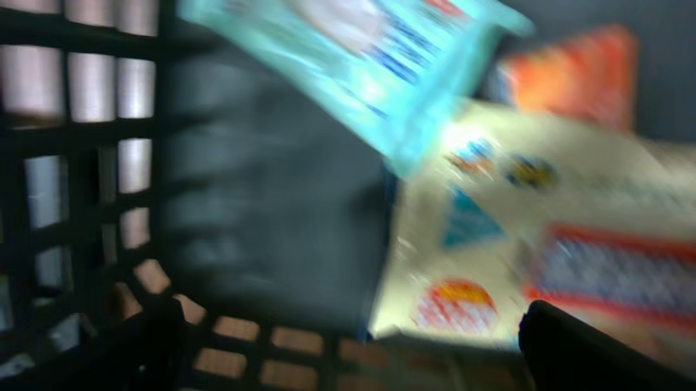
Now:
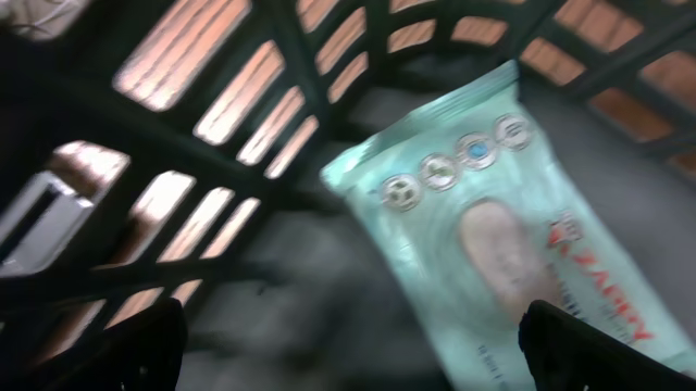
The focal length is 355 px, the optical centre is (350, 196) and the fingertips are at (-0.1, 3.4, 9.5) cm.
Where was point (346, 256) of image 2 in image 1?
[247, 76]
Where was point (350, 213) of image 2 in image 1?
[221, 36]
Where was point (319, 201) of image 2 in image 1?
[198, 41]
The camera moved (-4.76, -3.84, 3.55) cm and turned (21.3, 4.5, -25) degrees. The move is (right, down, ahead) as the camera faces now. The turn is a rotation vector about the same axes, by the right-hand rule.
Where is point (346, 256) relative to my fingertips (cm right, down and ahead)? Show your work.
In image 1: (247, 76)
Lens distortion: small
Without the rotation = (247, 76) rotated by (-21.3, -4.5, 25) degrees = (256, 171)
Shift in x = 256 - 346 = -90 px
Pixels from centre = 256 - 350 = -94 px
Depth = (focal length * move right - pixels from centre * move ahead) / shift = (355 * (-4.76) - (-94) * 3.55) / (-90) = (-1689.8 - (-333.7)) / (-90) = -1356.1 / (-90) = 15.1 cm
Right of the camera = (x - centre x) * depth / focal length = (346 - 350) * 15.1 / 355 = -0.2 cm
Down from the camera = (y - centre y) * depth / focal length = (256 - 196) * 15.1 / 355 = 2.6 cm
From the fingertips = (right, down, depth) - fingertips = (-0.2, 2.6, 15.1) - (-0.1, 3.4, 9.5) = (-0.1, -0.8, 5.6) cm
Is that point where the fingertips would close? no
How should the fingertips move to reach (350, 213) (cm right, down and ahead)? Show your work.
In image 1: (221, 36)
Lens distortion: small
Without the rotation = (221, 36) rotated by (-21.3, -4.5, 25) degrees = (252, 132)
Shift in x = 252 - 350 = -98 px
Pixels from centre = 252 - 350 = -98 px
Depth = (focal length * move right - pixels from centre * move ahead) / shift = (355 * (-4.76) - (-98) * 3.55) / (-98) = (-1689.8 - (-347.9)) / (-98) = -1341.9 / (-98) = 13.7 cm
Right of the camera = (x - centre x) * depth / focal length = (350 - 350) * 13.7 / 355 = 0.0 cm
Down from the camera = (y - centre y) * depth / focal length = (213 - 196) * 13.7 / 355 = 0.7 cm
From the fingertips = (right, down, depth) - fingertips = (0.0, 0.7, 13.7) - (-0.1, 3.4, 9.5) = (0.1, -2.7, 4.2) cm
Is that point where the fingertips would close? no
